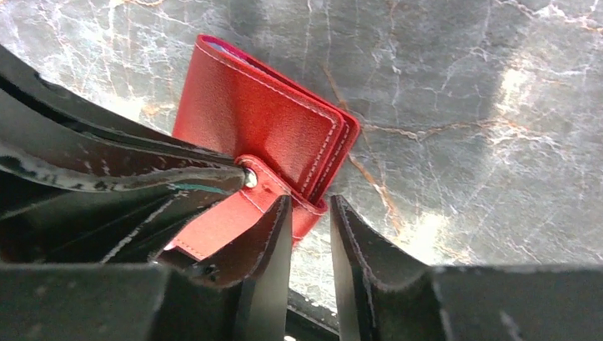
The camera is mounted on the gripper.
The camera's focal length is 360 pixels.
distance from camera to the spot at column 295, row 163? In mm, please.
154 mm
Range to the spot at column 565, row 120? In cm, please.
11.9 cm
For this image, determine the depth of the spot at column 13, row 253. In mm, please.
80 mm
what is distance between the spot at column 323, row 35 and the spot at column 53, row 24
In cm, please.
15.5 cm
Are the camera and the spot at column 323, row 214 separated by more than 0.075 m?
yes
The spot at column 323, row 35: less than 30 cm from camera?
yes
